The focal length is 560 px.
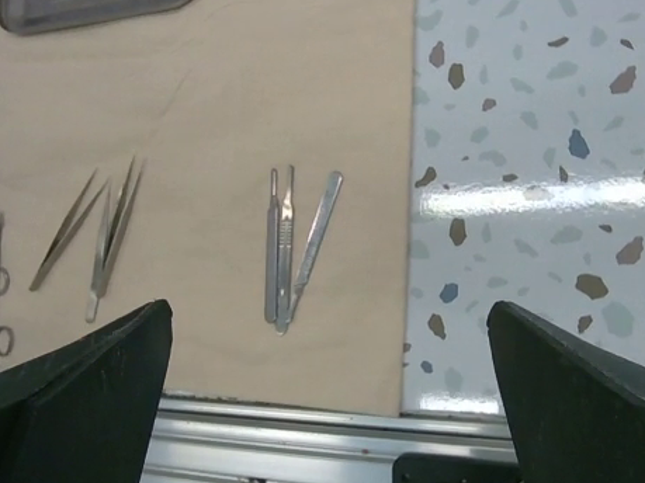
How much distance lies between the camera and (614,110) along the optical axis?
1.240ft

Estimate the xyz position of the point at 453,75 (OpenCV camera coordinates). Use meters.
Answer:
(0.099, -0.126, 0.418)

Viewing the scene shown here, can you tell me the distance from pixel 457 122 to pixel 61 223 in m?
0.373

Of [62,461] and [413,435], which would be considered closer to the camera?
[62,461]

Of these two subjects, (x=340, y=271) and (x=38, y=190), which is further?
(x=38, y=190)

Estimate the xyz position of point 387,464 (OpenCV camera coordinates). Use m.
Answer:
(0.048, 0.164, 0.404)

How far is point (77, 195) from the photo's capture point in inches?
20.54

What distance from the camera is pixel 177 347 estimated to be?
47.0 centimetres

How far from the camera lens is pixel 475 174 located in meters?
0.405

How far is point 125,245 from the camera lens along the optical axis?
498 millimetres

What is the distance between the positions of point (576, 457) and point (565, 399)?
1.0cm

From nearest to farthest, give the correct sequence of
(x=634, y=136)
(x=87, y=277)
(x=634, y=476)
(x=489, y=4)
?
(x=634, y=476) → (x=634, y=136) → (x=489, y=4) → (x=87, y=277)

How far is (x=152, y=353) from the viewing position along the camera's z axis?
134 mm

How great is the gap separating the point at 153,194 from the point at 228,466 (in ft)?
0.790

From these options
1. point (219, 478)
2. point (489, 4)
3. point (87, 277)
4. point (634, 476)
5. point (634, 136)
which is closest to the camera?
point (634, 476)

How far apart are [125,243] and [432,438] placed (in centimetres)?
30.9

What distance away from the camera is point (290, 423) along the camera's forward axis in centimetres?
43.2

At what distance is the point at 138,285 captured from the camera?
48.9cm

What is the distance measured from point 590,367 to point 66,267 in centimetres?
51.0

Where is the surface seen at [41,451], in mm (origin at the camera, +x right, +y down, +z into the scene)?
(-43, 32, 84)

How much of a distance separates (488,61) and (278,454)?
1.121 feet

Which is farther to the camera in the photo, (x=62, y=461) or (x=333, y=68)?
(x=333, y=68)

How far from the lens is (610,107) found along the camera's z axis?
0.379m
